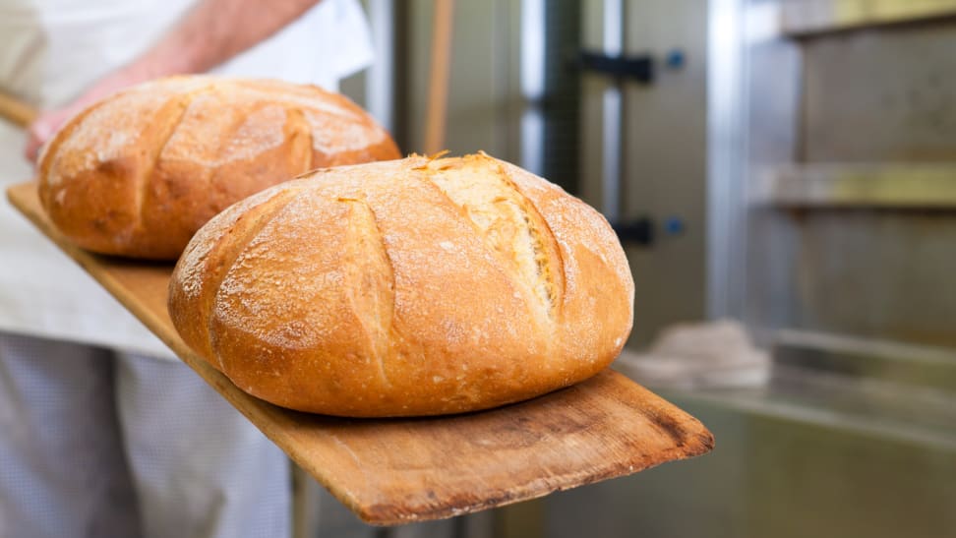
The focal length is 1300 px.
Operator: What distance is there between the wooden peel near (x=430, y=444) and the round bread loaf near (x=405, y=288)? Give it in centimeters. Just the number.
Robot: 8.9
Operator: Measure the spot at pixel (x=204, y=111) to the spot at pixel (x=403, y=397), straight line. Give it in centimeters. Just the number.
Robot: 36.0
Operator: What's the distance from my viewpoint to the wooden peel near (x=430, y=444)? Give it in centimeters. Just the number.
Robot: 71.9
